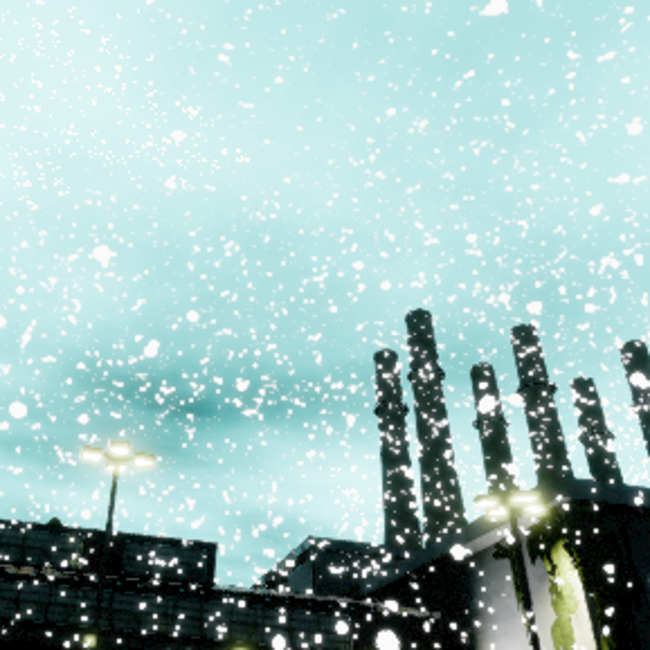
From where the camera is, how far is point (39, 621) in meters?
29.2

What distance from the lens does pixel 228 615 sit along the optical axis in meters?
32.0

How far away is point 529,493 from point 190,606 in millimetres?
14894

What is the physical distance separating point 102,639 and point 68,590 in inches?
95.5

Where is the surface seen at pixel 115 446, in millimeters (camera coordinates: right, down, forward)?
(-7001, 3936, 23027)

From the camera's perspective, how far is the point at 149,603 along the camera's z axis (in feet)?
102

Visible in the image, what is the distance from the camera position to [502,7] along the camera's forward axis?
4.70 m

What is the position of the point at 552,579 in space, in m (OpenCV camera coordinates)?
(7.55, 8.85, 28.60)

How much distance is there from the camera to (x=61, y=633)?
29235 mm

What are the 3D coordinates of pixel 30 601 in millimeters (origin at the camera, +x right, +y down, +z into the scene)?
(-12549, 11549, 29442)

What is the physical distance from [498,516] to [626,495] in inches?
172

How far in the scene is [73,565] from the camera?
3341cm

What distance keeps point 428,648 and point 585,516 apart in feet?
34.2

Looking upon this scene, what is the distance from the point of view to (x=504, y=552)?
3258 centimetres

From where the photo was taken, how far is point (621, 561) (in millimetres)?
28686

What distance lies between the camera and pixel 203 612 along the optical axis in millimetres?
31693
